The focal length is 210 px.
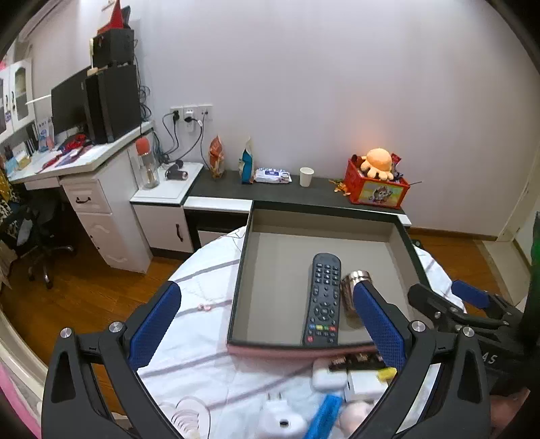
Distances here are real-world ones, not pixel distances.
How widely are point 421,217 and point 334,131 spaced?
104.6 cm

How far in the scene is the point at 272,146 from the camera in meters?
1.089

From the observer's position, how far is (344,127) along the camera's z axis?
0.985 metres

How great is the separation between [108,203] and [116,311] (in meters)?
0.613

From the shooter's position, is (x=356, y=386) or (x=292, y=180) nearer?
(x=356, y=386)

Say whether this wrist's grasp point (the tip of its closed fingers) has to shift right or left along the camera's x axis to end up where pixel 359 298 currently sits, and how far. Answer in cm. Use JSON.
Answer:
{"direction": "right", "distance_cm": 5.2}

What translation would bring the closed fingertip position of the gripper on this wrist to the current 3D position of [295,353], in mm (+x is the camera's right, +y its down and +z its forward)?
(33, 105, 59)

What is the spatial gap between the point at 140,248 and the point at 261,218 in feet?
3.193

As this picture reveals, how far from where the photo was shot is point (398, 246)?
0.326 meters

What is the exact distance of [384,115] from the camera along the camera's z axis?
2.953 ft

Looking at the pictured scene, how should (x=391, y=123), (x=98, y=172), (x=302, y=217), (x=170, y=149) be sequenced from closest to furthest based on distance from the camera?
(x=302, y=217)
(x=98, y=172)
(x=391, y=123)
(x=170, y=149)

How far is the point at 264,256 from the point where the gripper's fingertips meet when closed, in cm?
20.2

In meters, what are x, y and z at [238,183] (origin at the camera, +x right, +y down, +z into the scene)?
(-0.141, -0.205, 1.072)

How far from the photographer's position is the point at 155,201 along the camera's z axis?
34.68 inches

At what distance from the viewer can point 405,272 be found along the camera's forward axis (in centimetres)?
29.3

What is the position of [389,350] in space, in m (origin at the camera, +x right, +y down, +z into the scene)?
(0.052, 0.053, 0.063)

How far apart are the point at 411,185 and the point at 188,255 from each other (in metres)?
1.530

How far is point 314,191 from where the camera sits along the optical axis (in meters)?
1.065

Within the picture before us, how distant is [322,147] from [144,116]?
1.043m

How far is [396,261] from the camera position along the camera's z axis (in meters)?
0.325

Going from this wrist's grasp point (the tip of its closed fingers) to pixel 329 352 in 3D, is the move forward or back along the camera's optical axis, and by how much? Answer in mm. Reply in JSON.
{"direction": "forward", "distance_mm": 58}

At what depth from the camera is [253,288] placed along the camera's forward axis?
286 mm

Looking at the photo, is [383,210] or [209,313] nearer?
[209,313]

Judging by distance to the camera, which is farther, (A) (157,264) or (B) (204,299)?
(A) (157,264)

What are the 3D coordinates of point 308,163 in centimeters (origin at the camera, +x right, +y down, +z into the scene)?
(25.1, -33.6, 114.1)

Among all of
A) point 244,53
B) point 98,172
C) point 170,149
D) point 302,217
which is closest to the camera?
point 302,217

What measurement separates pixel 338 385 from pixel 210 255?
0.268 metres
